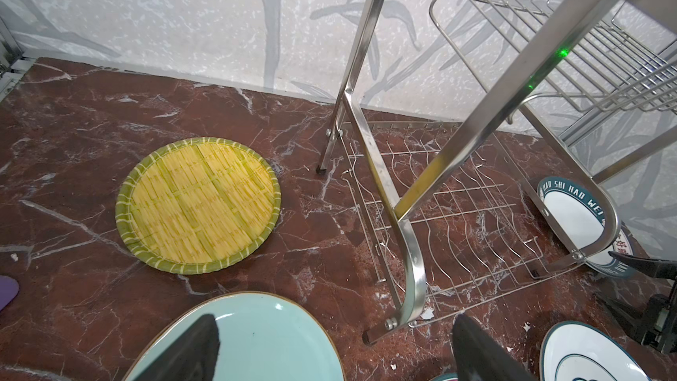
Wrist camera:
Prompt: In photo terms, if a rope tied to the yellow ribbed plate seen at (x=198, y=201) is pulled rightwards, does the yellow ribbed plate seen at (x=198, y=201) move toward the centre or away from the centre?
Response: toward the centre

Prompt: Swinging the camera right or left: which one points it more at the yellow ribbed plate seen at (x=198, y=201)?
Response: left

